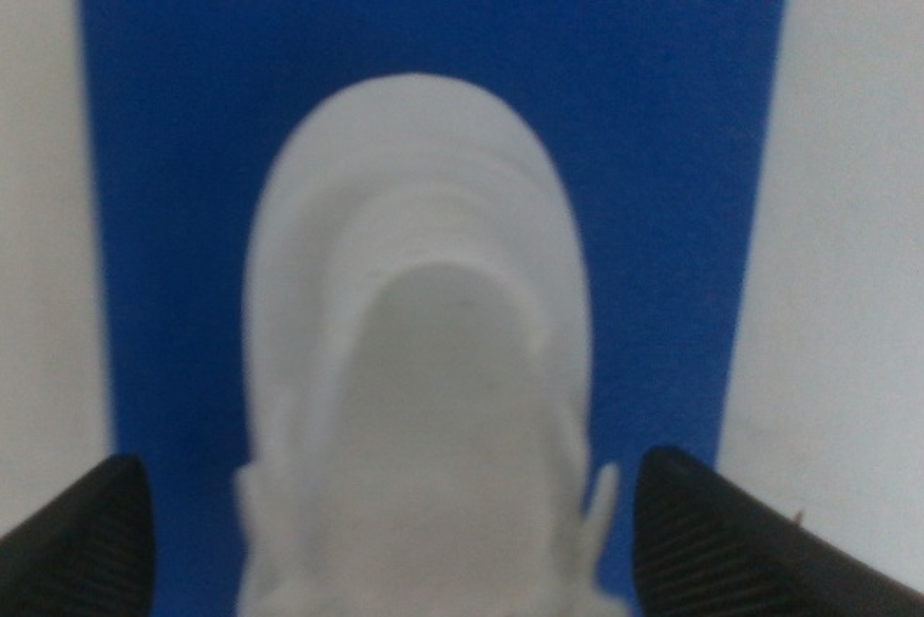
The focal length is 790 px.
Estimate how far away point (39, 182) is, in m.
0.131
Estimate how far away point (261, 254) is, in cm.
13.3
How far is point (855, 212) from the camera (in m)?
0.130
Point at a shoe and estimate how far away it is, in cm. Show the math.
Pixel: (418, 352)
Endpoints: (245, 351), (589, 351)
Apparent size = 589 - 245 = 344 px
Physical size ≈ 6.0 cm
Distance from the camera = focal length · physical size / apparent size = 790 · 6.0 / 344 = 13.8 cm
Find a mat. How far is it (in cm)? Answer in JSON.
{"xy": [175, 210], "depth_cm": 13.2}
